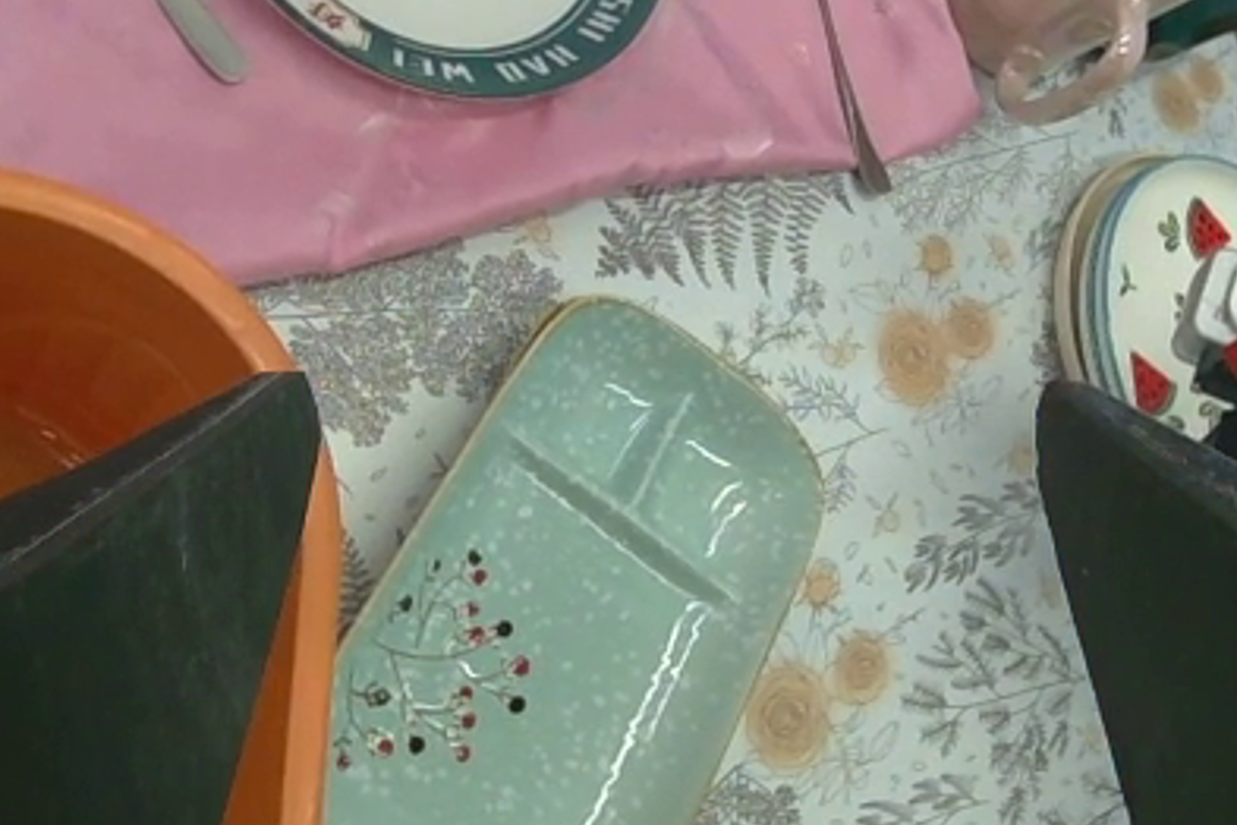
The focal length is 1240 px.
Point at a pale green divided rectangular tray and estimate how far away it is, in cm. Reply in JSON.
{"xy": [552, 662], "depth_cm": 42.0}
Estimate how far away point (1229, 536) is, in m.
0.097
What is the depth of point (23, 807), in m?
0.086
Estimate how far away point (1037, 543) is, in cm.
58.3
